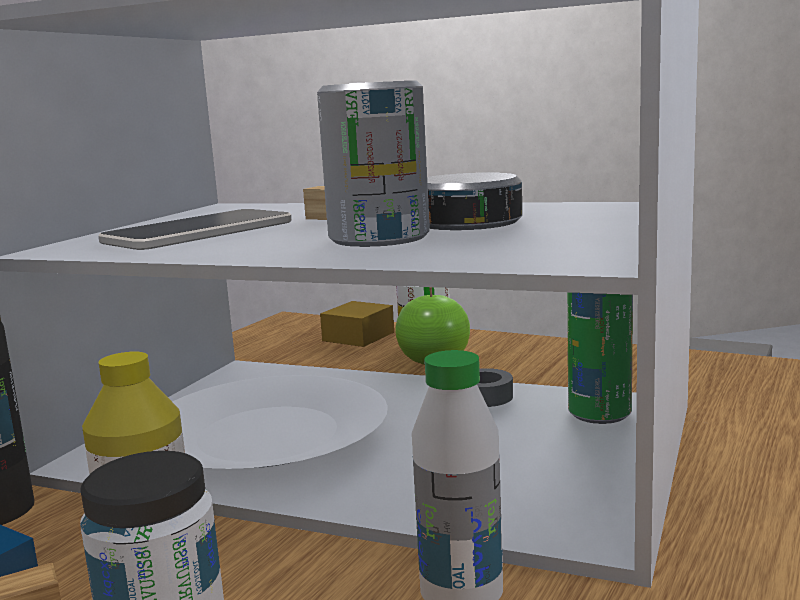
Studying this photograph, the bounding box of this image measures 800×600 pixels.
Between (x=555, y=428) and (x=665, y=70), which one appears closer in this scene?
(x=665, y=70)

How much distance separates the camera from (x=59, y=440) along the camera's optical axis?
2.269ft

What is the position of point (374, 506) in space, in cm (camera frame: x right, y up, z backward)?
(-1.8, -14.3, -57.9)

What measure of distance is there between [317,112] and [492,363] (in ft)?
7.10

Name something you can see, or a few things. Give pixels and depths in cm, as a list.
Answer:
- plate (277, 419): 73.6 cm
- can (374, 162): 56.2 cm

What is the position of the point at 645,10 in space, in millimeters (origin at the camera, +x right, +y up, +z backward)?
(120, 142, -411)

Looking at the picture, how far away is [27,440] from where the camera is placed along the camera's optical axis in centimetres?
66.0

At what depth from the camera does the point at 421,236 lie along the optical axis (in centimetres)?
59.3

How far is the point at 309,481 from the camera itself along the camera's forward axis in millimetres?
622

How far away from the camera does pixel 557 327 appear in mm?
3285

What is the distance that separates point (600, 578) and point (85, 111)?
1.780 ft

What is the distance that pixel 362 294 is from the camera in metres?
3.08

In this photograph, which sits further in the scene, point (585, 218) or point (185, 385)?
point (185, 385)

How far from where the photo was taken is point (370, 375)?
2.789ft

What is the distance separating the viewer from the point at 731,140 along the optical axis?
326.9 cm

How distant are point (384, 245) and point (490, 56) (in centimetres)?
257.0

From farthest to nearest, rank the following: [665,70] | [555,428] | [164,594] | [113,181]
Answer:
[113,181] → [555,428] → [665,70] → [164,594]

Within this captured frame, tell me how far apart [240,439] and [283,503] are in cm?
12.1
